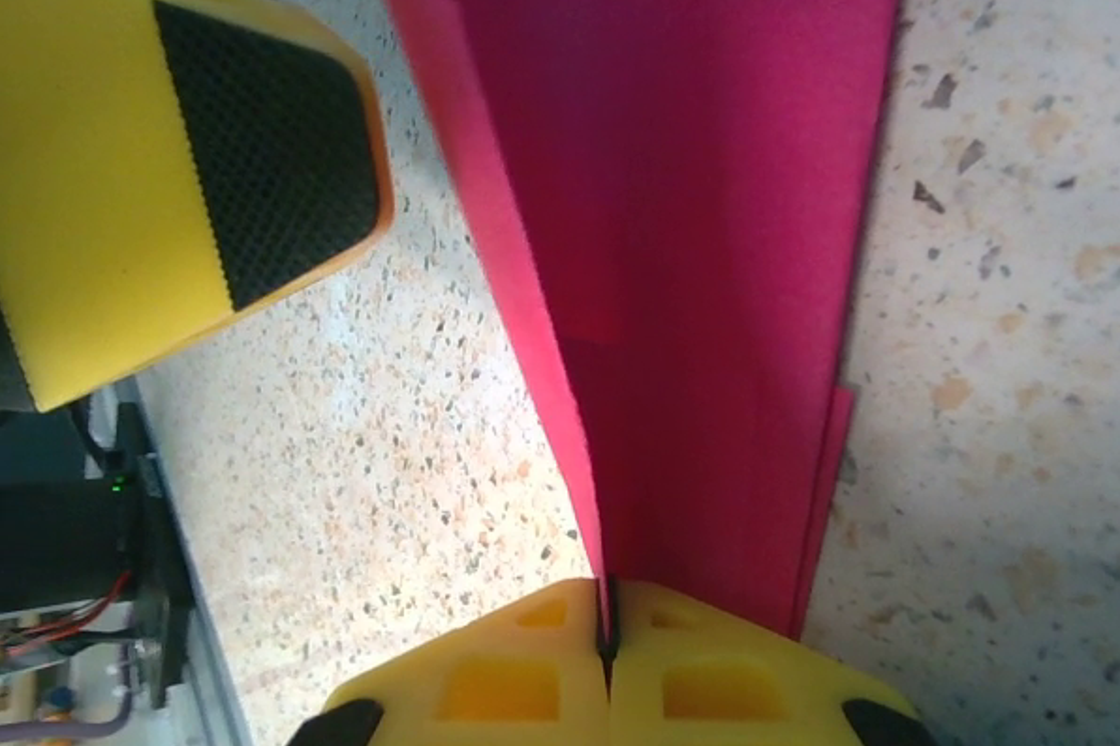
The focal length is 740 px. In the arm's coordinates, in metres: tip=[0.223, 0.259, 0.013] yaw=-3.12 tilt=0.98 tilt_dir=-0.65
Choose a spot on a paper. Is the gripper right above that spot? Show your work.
Paper: pixel (711, 228)
Going straight down, the gripper lands at: (662, 607)
Error right in the image: about 0.015 m
Error up in the image: about 0.048 m
Image right, in the arm's axes = (cos(yaw), sin(yaw)) = (cos(-3.12), sin(-3.12)) = (-1.000, -0.022)
Image up, in the arm's axes = (-sin(yaw), cos(yaw)) = (0.022, -1.000)
Move = error right * image right + error up * image up = 0.015 * (-1.000, -0.022) + 0.048 * (0.022, -1.000) = (-0.014, -0.048) m
Goal = tip + move = (0.223, 0.259) + (-0.014, -0.048) = (0.209, 0.211) m
Length of the move = sqrt((-0.014)^2 + (-0.048)^2) = 0.050 m
Lined up (within 0.02 m)? 0.050 >= 0.02, so no
